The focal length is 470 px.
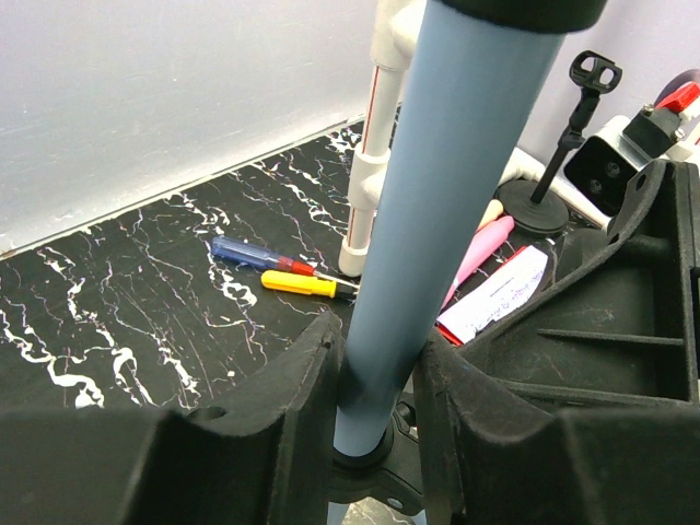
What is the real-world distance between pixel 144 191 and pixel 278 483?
1.990ft

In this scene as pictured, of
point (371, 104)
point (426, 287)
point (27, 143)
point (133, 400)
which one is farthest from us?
point (27, 143)

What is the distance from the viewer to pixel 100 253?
1.761 feet

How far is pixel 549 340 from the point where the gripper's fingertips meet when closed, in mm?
64

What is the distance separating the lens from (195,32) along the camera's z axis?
54.2cm

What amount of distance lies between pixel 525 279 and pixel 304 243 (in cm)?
28.3

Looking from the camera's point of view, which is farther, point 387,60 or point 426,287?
point 387,60

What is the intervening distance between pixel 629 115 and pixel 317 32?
0.473 metres

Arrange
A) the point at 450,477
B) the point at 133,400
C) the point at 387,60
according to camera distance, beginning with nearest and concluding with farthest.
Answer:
the point at 450,477, the point at 387,60, the point at 133,400

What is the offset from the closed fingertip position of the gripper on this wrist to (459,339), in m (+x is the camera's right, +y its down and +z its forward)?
(0.113, 0.066, 0.365)

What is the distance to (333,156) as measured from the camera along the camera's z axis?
71.4 cm

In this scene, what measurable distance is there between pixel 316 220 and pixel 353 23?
304 mm

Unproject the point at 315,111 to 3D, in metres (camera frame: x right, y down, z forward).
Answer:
(-0.052, -0.234, 0.739)

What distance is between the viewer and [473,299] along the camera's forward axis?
557 millimetres

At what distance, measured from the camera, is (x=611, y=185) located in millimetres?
243

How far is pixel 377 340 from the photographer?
0.112 meters

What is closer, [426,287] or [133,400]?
[426,287]

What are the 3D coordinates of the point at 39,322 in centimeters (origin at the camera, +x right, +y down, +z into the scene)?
(-29.6, 5.7, 47.1)

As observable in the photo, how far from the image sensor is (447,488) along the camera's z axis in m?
0.070

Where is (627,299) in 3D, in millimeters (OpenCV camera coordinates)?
(102, 13, 166)

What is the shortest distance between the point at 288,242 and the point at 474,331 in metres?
0.245

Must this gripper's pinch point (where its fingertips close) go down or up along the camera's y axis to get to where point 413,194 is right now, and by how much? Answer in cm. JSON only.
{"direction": "up", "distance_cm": 3.1}

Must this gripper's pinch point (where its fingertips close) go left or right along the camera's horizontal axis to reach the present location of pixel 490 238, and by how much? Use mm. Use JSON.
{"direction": "right", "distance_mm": 174}

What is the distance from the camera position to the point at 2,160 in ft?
1.595

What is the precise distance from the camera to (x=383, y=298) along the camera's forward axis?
0.103m

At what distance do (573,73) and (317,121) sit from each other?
0.378m

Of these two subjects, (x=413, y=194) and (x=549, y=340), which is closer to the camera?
(x=413, y=194)
